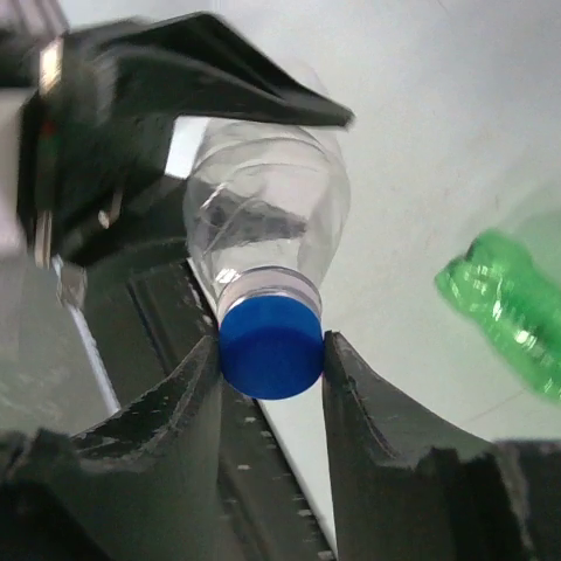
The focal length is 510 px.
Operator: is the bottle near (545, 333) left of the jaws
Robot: No
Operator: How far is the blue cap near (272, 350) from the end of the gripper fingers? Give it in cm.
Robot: 2.0 cm
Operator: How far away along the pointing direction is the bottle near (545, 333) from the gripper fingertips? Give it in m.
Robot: 0.089 m
